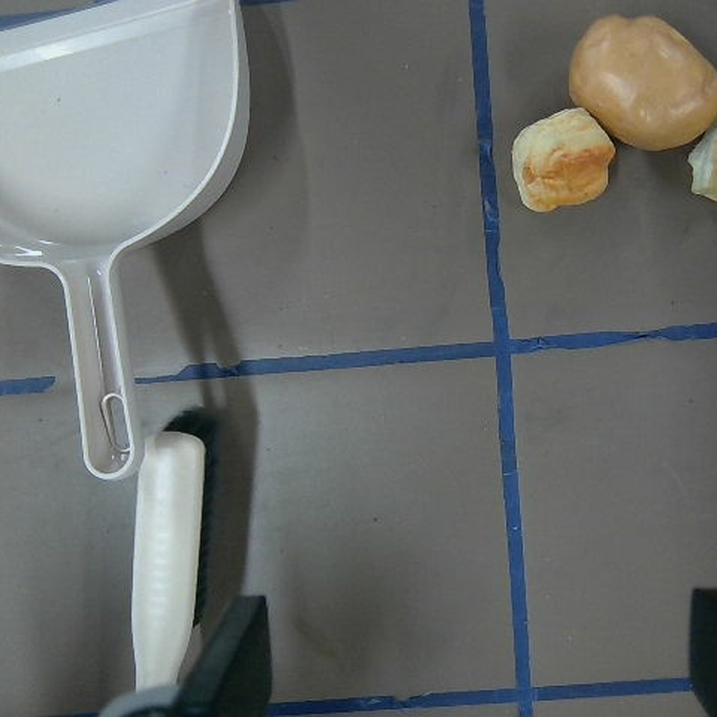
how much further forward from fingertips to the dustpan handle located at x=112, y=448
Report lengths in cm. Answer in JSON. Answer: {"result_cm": 23.6}
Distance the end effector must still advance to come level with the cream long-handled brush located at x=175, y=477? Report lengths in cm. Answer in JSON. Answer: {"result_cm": 26.3}
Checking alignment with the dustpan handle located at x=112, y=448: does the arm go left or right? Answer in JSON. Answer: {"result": "left"}
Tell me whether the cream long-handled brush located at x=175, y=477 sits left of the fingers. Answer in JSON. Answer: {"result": true}
